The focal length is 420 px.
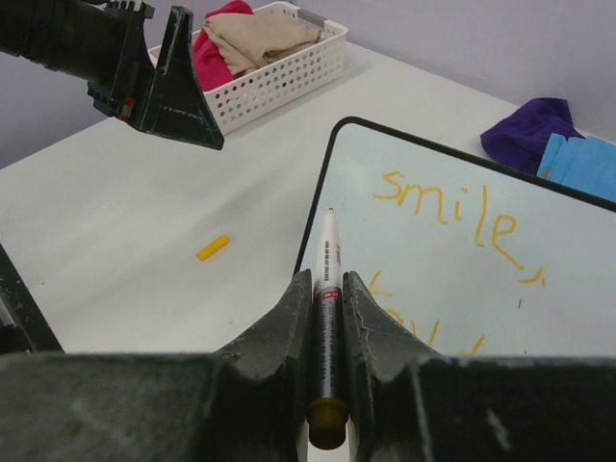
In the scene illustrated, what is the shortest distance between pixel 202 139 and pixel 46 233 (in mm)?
328

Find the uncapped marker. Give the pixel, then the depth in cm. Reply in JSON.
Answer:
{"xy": [327, 245], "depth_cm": 16.9}

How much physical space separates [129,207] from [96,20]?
31.4 cm

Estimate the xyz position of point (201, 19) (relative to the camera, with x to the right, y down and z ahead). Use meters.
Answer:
(-0.207, -0.415, 0.827)

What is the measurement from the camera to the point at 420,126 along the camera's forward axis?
64.1 cm

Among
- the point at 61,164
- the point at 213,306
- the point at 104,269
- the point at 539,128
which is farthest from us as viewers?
the point at 61,164

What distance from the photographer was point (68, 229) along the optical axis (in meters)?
0.573

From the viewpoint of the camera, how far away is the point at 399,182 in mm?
323

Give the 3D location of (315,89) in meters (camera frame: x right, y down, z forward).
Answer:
(0.014, -0.252, 0.738)

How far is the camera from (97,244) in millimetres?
547

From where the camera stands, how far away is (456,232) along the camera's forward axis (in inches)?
11.80

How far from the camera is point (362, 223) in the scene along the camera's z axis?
350mm

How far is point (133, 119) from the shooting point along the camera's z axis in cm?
34.2

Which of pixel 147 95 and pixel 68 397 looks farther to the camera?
pixel 147 95

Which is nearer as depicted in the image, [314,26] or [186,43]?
[186,43]

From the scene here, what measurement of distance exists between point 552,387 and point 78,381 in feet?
0.123

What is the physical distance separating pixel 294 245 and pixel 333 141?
0.183m

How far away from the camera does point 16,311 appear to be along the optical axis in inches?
19.41
